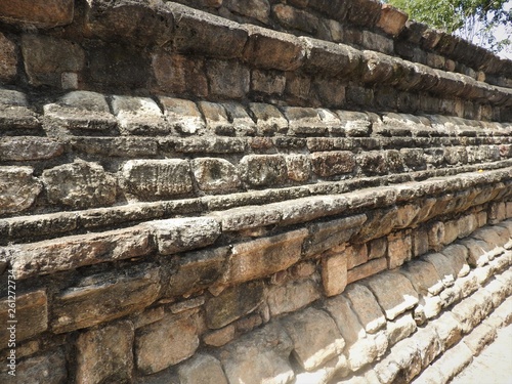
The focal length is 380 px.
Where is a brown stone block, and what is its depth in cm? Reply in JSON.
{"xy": [104, 298], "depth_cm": 124.0}
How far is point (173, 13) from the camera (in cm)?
155.2
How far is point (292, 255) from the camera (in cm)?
172.0
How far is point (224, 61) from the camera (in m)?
1.825
